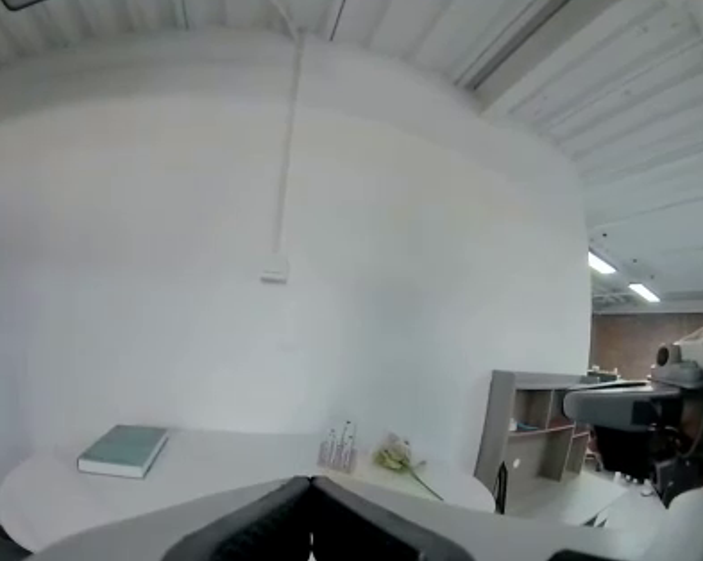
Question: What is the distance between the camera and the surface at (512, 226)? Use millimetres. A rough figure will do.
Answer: 1256 mm

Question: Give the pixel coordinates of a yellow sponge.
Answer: Can't see any yellow sponge

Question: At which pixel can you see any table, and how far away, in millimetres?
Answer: (181, 472), 439 mm

